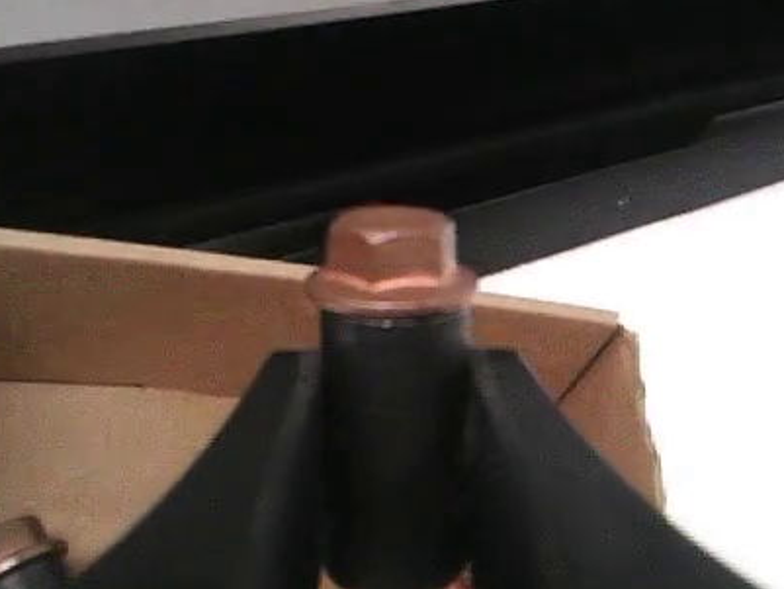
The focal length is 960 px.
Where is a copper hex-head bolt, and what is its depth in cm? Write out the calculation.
Position in the image: (392, 265)
Edge pixels: (323, 260), (456, 260)
Apparent span = 456 - 323 = 133 px
Actual span ≈ 1.5 cm
Depth = focal length · actual span / apparent span = 960 · 1.5 / 133 = 10.8 cm
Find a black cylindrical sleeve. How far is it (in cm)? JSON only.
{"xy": [392, 484], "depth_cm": 10.5}
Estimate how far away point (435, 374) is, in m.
0.104
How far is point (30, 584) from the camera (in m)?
0.183
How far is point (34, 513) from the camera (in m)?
0.200
